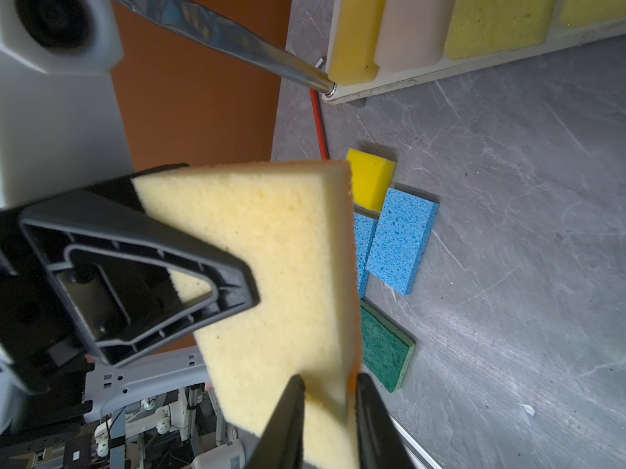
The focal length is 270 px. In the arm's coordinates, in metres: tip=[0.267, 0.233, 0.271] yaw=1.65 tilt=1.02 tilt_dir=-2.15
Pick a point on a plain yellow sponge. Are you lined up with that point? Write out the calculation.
Plain yellow sponge: at (492, 25)
Where the gripper would land if lowered straight down: (545, 304)
Offset right in the picture ≈ -0.002 m
Offset up in the picture ≈ 0.218 m
Picture right, in the arm's axes = (cos(yaw), sin(yaw)) = (cos(1.65), sin(1.65)) = (-0.079, 0.997)
Picture up, in the arm's axes = (-sin(yaw), cos(yaw)) = (-0.997, -0.079)
Move = offset right * picture right + offset up * picture up = -0.002 * (-0.079, 0.997) + 0.218 * (-0.997, -0.079) = (-0.217, -0.019) m
New position = tip + move = (0.267, 0.233) + (-0.217, -0.019) = (0.050, 0.214) m
Length of the move = sqrt((-0.217)^2 + (-0.019)^2) = 0.218 m
Lined up (within 0.02 m)? 0.218 >= 0.02, so no
